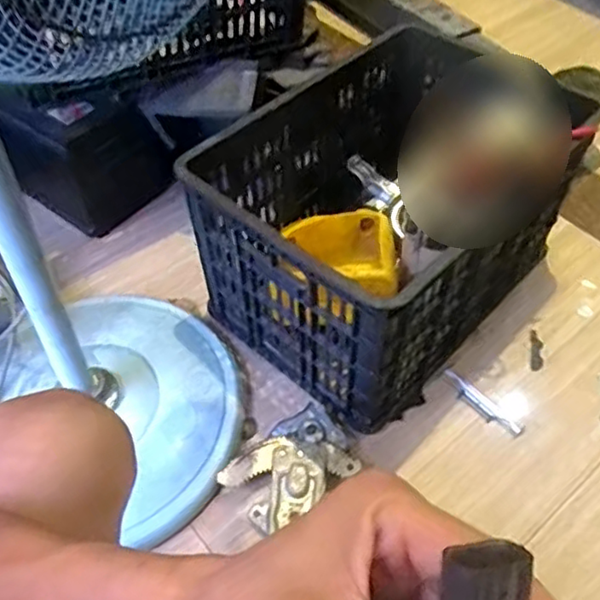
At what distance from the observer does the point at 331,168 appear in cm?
101.2

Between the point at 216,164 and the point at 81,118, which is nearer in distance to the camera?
the point at 216,164

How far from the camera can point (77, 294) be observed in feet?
3.224

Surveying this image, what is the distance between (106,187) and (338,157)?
38.7 centimetres

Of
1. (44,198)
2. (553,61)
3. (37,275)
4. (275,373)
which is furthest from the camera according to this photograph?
(553,61)

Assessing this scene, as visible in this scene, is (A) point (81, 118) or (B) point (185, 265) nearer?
(A) point (81, 118)

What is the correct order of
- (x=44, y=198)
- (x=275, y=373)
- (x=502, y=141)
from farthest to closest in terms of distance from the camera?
(x=44, y=198) > (x=275, y=373) > (x=502, y=141)

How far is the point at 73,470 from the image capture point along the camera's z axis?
1.130 feet

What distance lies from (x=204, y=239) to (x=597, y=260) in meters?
0.628

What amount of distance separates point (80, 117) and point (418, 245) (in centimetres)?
50.7

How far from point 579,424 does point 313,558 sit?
745mm

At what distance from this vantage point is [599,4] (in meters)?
1.514

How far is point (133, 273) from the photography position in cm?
101.0

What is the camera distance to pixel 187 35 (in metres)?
0.928

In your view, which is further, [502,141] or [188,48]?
[188,48]

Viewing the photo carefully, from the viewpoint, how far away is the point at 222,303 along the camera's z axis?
0.914 metres

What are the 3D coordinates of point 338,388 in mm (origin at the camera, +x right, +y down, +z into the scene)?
(50, 114, 820)

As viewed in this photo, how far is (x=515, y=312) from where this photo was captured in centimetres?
95.5

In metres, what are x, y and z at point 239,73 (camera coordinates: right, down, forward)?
(-0.088, -0.332, 0.929)

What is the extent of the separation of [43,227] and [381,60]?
0.604 m

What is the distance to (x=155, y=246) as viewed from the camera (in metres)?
1.033

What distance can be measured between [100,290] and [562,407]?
27.57 inches

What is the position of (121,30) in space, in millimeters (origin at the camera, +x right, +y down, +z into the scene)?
(-117, -177, 416)
